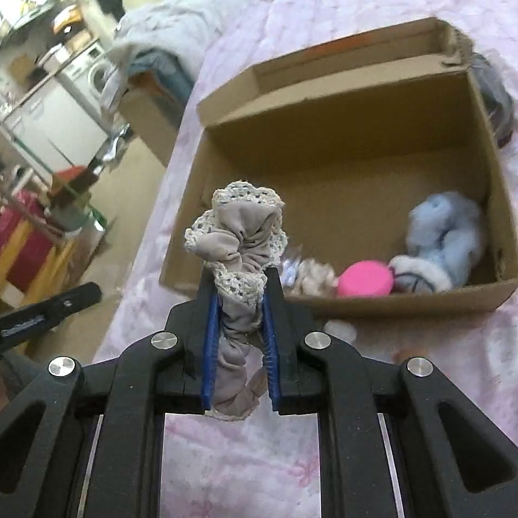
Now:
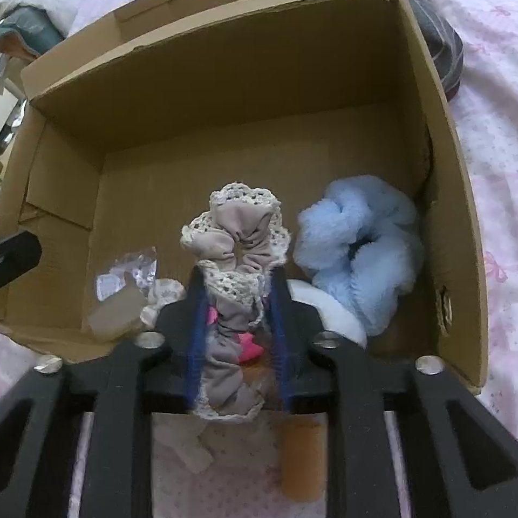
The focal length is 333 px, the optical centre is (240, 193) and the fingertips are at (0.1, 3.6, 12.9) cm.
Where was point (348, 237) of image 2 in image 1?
[440, 225]
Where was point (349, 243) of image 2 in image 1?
[441, 229]
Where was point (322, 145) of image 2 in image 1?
[420, 174]
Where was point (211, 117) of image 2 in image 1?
[339, 154]
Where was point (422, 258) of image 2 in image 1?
[486, 238]
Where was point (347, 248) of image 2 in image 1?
[440, 233]
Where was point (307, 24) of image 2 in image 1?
[407, 92]
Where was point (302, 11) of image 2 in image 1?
[406, 85]
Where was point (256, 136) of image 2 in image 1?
[371, 169]
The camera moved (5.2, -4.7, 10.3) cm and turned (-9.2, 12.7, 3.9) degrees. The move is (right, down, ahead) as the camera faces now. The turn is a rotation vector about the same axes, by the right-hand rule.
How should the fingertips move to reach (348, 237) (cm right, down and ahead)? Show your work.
Same point in image 1: (440, 225)
Lens distortion: noticeable, but triangulation still works here
With the camera's turn undone = (440, 225) rotated by (9.2, -12.7, -3.9) degrees = (350, 161)
Shift in y = 161 − 237 = -76 px
Pixels from centre = 161 − 193 = -32 px
Depth = (focal length × move down − pixels from centre × move ahead) / shift = (333 × (-4.7) − (-32) × 10.3) / (-76) = (-1565.1 − (-329.6)) / (-76) = -1235.5 / (-76) = 16.3 cm
Right of the camera ≈ 5.5 cm
Down from the camera ≈ 2.3 cm
From the fingertips = (right, down, depth) − fingertips = (5.5, 2.3, 16.3) − (0.1, 3.6, 12.9) = (5.4, -1.3, 3.4) cm
Would closing now pinch that exact spot? no
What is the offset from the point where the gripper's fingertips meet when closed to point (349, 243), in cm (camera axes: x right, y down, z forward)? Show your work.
Same point in image 1: (441, 229)
Lens distortion: noticeable, but triangulation still works here
With the camera's turn undone = (441, 229) rotated by (9.2, -12.7, -3.9) degrees = (351, 164)
Shift in y = 164 − 243 = -79 px
Pixels from centre = 164 − 193 = -29 px
Depth = (focal length × move down − pixels from centre × move ahead) / shift = (333 × (-4.7) − (-29) × 10.3) / (-79) = (-1565.1 − (-298.7)) / (-79) = -1266.4 / (-79) = 16.0 cm
Right of the camera ≈ 5.5 cm
Down from the camera ≈ 2.5 cm
From the fingertips = (right, down, depth) − fingertips = (5.5, 2.5, 16.0) − (0.1, 3.6, 12.9) = (5.4, -1.1, 3.1) cm
Would closing now pinch that exact spot? no
